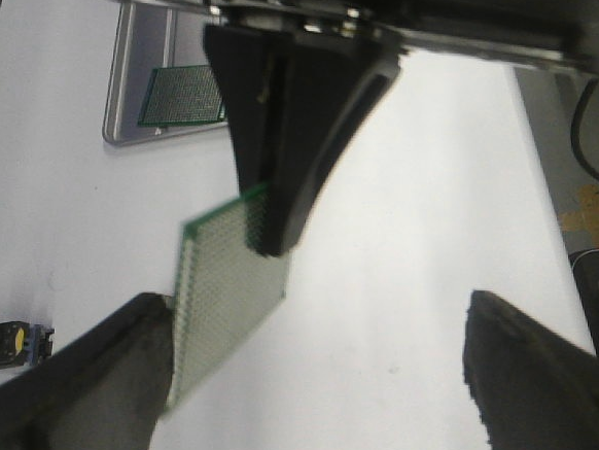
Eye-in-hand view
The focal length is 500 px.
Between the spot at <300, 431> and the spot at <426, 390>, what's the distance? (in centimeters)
7.9 centimeters.
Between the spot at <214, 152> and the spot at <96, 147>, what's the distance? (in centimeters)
11.2 centimeters.
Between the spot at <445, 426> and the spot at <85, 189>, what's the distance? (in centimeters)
32.4 centimeters.
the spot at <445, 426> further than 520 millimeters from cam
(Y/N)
N.
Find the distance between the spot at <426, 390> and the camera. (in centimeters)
29.6 centimeters.
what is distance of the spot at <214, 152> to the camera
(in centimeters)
40.1 centimeters.
